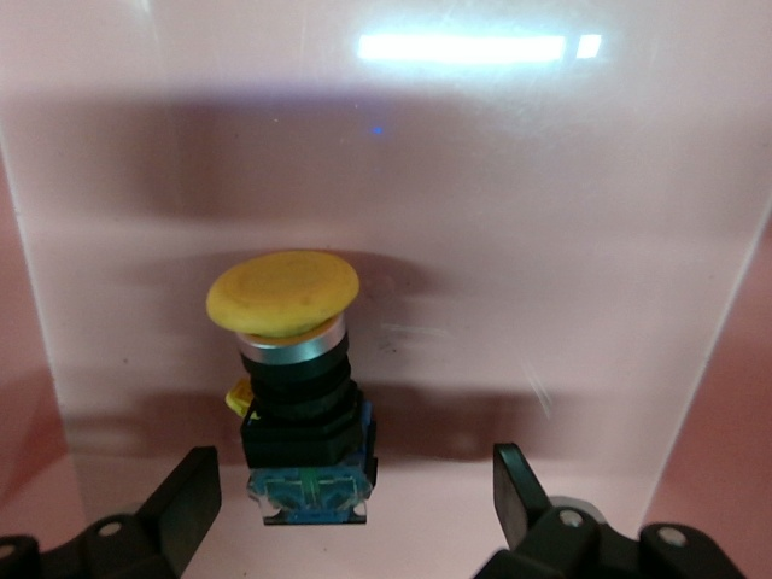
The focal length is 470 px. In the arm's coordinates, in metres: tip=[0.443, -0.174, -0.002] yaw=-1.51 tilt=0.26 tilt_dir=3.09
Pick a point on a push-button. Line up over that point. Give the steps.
Push-button: pixel (297, 385)
Where the gripper would land: (358, 461)
Error right in the picture ≈ -0.013 m
Error up in the picture ≈ 0.047 m
Picture right, in the arm's axes = (cos(yaw), sin(yaw)) = (cos(-1.51), sin(-1.51)) = (0.061, -0.998)
Picture up, in the arm's axes = (-sin(yaw), cos(yaw)) = (0.998, 0.061)
Move = error right × picture right + error up × picture up = -0.013 × (0.061, -0.998) + 0.047 × (0.998, 0.061) = (0.046, 0.016) m
Goal = tip + move = (0.443, -0.174) + (0.046, 0.016) = (0.489, -0.158) m
Length of the move = √(0.046² + 0.016²) = 0.049 m
Lined up before moving (within 0.02 m)? 0.049 ≥ 0.02, so no
